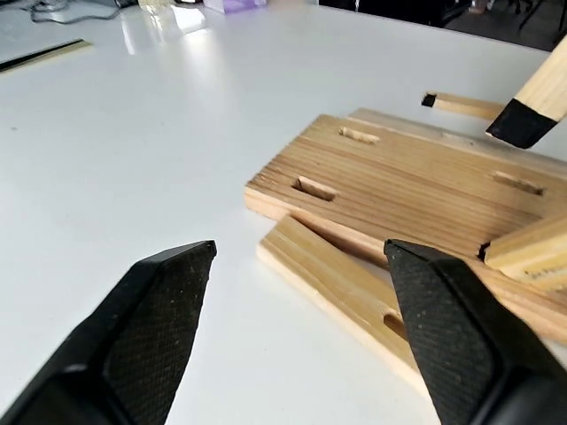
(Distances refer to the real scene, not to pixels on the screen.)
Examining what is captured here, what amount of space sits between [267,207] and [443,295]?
170 millimetres

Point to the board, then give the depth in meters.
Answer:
[425,169], 0.237 meters

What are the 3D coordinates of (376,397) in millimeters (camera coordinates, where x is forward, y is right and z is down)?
(147, 47, 92)

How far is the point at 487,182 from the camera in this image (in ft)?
0.740

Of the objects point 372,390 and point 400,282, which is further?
point 372,390

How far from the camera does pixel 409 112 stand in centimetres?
33.3

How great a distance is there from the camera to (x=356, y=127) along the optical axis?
277mm

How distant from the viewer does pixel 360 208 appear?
20.5cm

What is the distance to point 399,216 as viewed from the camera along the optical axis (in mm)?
201

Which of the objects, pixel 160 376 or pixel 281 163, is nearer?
pixel 160 376

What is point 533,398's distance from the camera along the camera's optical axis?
0.145 ft

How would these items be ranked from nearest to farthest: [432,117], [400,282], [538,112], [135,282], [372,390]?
[135,282] < [400,282] < [372,390] < [538,112] < [432,117]

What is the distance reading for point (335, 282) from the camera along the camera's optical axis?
0.164 meters

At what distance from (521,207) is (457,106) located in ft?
0.563

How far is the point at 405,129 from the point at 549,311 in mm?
199

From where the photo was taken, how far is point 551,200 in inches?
8.29

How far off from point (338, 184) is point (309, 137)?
7.1 centimetres

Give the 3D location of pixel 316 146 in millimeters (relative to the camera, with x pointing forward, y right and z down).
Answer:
(253, 24, -78)
